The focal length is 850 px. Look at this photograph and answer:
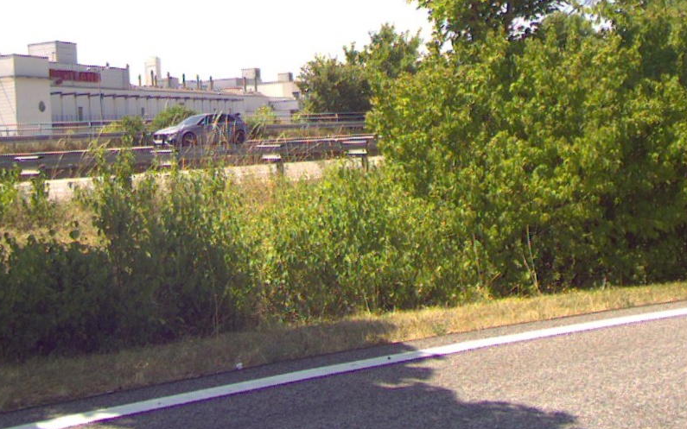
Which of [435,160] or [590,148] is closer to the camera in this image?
[590,148]

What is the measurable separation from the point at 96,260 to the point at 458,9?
272 inches

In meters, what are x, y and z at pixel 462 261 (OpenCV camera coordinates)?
(1.29, 0.48, 9.98)

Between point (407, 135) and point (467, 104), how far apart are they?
2.76 feet

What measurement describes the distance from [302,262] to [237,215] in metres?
0.82

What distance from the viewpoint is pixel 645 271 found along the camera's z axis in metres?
10.9

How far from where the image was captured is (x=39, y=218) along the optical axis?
8.56 metres

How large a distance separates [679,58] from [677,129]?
116 inches

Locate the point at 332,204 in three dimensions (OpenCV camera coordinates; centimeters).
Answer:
(-14, -12, 933)

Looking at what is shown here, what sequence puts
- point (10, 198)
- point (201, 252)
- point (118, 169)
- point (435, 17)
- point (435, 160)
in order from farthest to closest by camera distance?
1. point (435, 17)
2. point (435, 160)
3. point (118, 169)
4. point (10, 198)
5. point (201, 252)

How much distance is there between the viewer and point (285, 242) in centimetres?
811

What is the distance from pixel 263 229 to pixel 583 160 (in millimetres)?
3920

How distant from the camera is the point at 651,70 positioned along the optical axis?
13120mm

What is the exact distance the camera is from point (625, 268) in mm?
10874

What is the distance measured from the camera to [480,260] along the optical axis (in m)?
9.97

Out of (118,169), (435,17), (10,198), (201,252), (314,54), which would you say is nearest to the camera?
(201,252)

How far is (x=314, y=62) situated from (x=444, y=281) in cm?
4280

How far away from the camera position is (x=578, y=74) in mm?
10739

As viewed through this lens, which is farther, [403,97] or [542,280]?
[403,97]

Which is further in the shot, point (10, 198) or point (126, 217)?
point (10, 198)

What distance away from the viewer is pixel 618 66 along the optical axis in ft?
36.4

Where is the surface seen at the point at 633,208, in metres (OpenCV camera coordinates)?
(3.37, -0.11, 10.85)

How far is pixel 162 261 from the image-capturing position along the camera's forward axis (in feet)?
24.4
